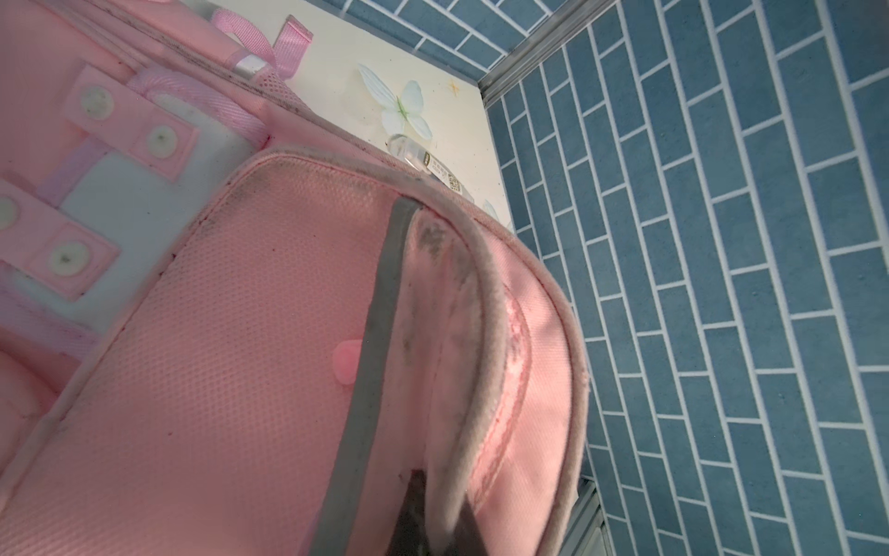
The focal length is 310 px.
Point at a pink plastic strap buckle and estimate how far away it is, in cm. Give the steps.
Location: (137, 128)
Opposite edges: (115, 148), (145, 98)
Size in pixels = √((145 − 115)² + (148 − 98)²) = 58 px
True size ≈ 3.0 cm
Depth = focal length × true size / size in pixels = 310 × 3.0 / 58 = 16.0 cm
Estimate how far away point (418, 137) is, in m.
0.432
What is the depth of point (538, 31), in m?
0.517
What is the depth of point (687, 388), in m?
0.467
